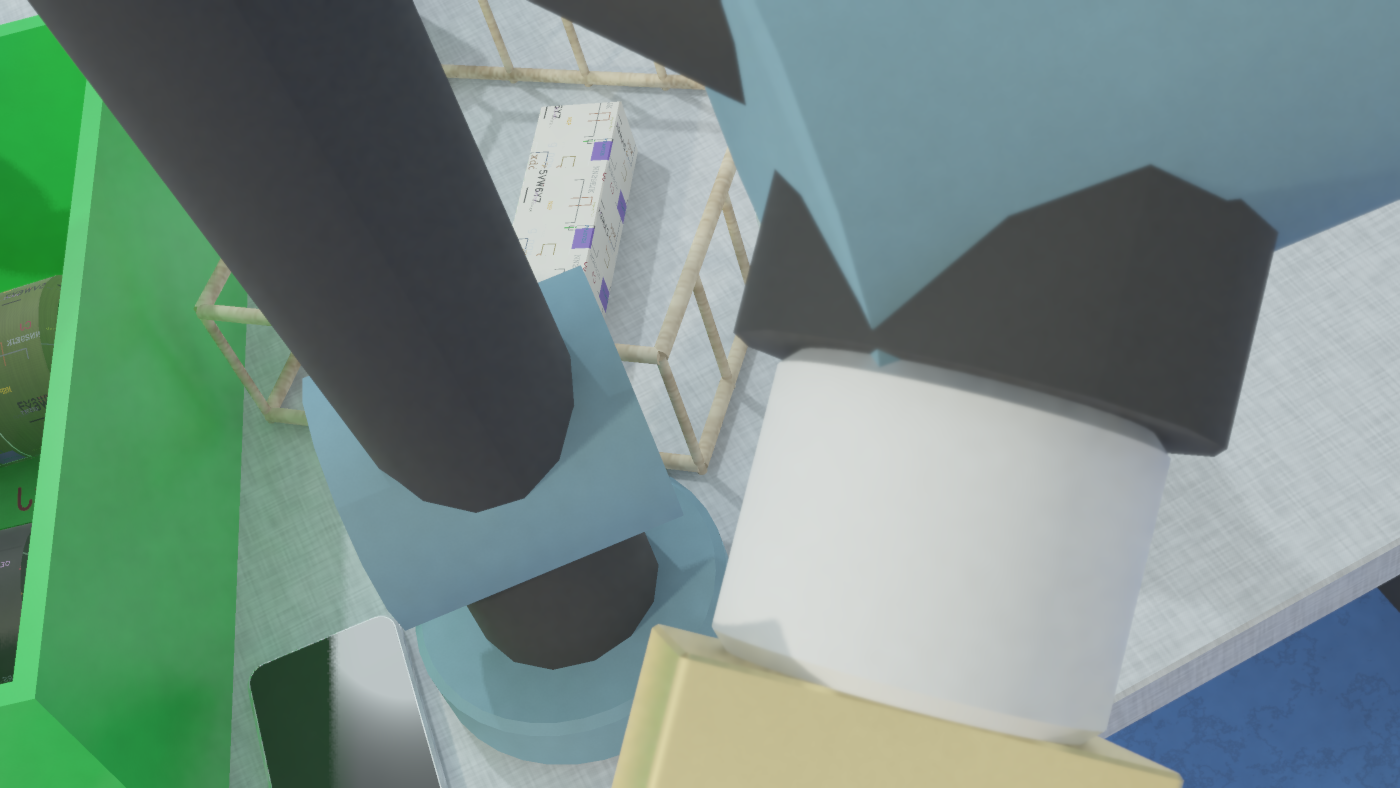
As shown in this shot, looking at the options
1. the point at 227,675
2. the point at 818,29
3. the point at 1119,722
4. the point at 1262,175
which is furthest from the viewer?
the point at 227,675

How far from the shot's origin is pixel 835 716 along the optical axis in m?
0.283

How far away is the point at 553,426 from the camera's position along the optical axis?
2.217 feet

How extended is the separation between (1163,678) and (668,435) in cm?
26.2

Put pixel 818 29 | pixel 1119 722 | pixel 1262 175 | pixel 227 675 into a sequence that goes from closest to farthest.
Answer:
1. pixel 818 29
2. pixel 1262 175
3. pixel 1119 722
4. pixel 227 675

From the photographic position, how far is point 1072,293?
0.897 ft

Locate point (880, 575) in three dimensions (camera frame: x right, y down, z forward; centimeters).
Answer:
(2.7, 2.7, 28.0)

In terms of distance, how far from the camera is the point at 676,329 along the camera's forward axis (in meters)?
0.828

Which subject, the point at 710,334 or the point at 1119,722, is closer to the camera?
the point at 1119,722

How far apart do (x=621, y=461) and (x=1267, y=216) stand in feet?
1.390

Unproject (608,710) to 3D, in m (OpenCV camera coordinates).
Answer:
(-0.038, 0.132, 0.782)

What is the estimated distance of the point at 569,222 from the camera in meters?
0.953

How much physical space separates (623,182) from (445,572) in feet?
1.154

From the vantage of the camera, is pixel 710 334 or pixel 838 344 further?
pixel 710 334

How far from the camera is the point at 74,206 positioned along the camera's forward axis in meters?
0.840

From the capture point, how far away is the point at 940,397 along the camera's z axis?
281mm

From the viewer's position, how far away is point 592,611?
0.775 m

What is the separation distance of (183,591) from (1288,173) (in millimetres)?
654

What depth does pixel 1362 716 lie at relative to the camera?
1.618m

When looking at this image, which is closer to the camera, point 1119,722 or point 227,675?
point 1119,722

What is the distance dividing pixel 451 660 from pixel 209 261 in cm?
28.8

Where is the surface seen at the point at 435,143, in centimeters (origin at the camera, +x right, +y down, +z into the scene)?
(-7.3, -6.9, 51.7)

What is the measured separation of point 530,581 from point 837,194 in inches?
19.67
